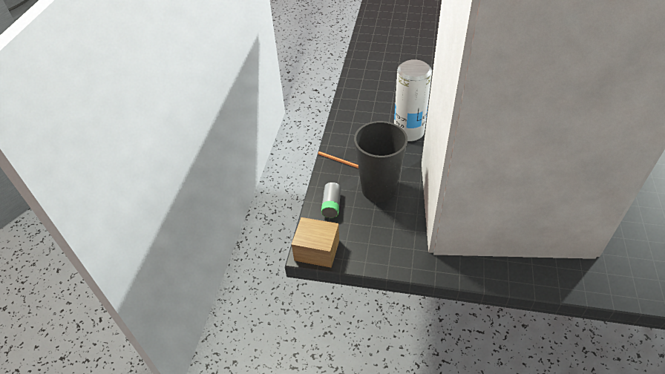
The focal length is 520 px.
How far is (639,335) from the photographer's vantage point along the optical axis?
1.292m

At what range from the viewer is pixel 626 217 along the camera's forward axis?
759 mm

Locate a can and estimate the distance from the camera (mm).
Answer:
(413, 97), 811 mm

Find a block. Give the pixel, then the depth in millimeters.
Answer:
(315,242), 703 millimeters

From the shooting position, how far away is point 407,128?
859 millimetres

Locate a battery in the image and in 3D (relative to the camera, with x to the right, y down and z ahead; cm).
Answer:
(331,200), at (-0.2, 2.0, 76.9)

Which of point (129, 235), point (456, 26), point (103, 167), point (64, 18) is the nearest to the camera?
point (456, 26)

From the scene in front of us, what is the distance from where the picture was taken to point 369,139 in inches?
30.52

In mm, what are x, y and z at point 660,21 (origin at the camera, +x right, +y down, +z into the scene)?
(286, -144, 449)

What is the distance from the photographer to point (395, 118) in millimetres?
870

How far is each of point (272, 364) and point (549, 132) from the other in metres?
0.962

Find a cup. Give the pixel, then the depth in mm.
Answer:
[380,168], 728 mm

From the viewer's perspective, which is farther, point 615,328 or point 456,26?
point 615,328

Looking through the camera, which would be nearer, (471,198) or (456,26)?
(456,26)

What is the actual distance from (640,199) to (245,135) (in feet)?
3.409

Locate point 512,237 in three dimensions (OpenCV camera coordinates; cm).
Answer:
(24.0, 6.8, 68.9)

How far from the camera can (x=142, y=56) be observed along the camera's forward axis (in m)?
0.916

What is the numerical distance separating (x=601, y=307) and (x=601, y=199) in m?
0.146

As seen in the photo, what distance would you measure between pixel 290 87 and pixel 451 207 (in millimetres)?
1477

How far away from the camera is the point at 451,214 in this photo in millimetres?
661

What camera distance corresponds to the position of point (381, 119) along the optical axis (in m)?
0.928
